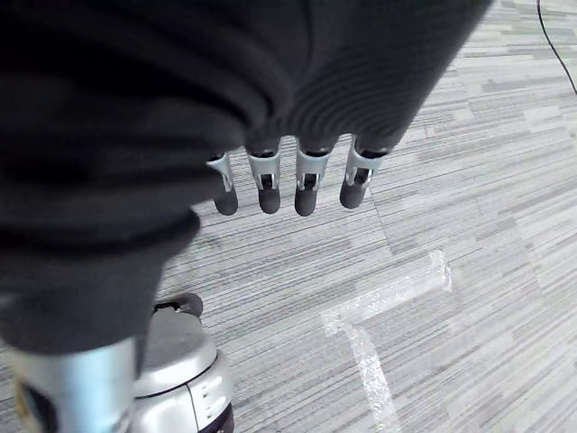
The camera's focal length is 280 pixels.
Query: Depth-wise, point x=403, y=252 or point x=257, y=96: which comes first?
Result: point x=257, y=96
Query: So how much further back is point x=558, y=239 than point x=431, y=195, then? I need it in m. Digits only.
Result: 0.122
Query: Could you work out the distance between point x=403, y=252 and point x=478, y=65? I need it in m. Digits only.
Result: 0.709
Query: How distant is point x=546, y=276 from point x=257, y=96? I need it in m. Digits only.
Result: 1.130
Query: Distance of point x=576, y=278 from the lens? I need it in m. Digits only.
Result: 0.871
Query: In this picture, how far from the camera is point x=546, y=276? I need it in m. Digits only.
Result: 0.836
